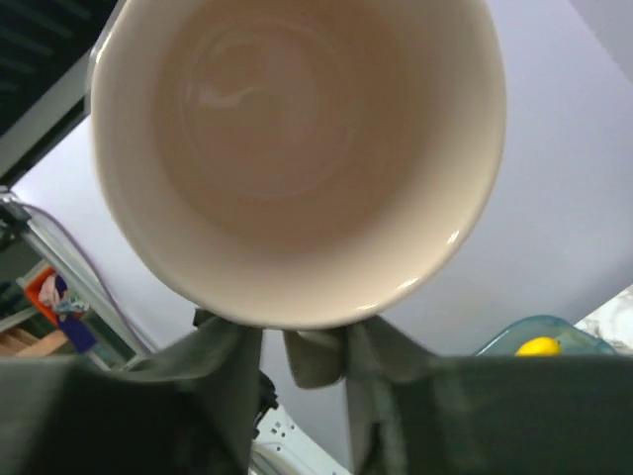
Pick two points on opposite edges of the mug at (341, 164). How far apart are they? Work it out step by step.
Physical span ≈ 9.2 cm
Opposite edges: (96, 164), (498, 164)
Span in the image = 498 - 96 = 402 px
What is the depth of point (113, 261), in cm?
76.8
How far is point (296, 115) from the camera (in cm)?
14.6
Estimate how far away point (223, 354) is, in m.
0.080
